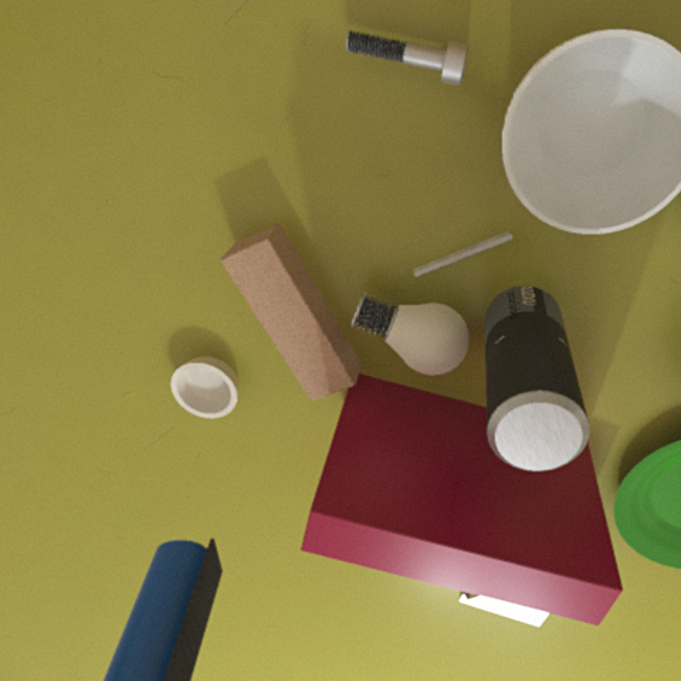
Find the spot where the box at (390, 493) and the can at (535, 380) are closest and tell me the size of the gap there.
Approximately 2.2 in.

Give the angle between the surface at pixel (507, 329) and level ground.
Approximately 90°.

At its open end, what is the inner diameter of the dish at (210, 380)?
Approximately 1.7 in.

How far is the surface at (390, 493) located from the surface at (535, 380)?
Approximately 4.7 in.

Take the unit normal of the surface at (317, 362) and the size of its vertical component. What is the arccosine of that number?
Approximately 0°.

